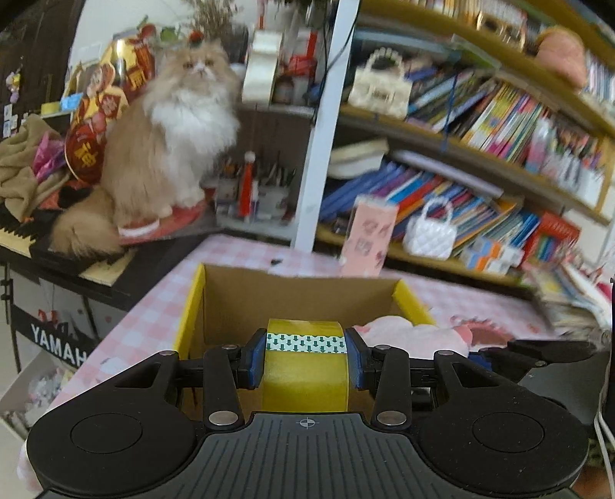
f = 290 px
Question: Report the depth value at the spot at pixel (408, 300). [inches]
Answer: 12.1 in

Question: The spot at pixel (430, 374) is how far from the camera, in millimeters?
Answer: 88 mm

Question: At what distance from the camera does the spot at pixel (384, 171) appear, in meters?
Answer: 0.636 m

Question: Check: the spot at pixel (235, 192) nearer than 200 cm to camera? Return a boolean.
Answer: true

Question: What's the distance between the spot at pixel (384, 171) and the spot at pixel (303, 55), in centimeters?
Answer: 34.5 cm

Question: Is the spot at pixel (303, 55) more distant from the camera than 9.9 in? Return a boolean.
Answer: true

